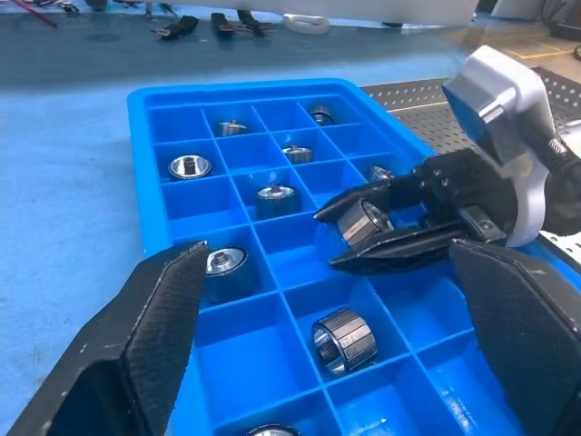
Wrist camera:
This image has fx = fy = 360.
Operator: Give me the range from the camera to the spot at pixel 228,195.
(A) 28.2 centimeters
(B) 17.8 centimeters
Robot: A
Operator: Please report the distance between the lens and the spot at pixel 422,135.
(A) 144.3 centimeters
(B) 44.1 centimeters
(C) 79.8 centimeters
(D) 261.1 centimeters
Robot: B
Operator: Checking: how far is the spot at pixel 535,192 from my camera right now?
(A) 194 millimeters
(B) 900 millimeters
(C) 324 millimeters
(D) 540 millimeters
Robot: A
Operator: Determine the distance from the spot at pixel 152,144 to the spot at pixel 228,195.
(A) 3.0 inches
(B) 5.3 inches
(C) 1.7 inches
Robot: A
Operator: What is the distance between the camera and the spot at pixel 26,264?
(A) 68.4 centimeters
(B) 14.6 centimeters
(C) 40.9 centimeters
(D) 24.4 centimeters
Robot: D
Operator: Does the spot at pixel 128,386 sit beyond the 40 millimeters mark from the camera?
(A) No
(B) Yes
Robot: B
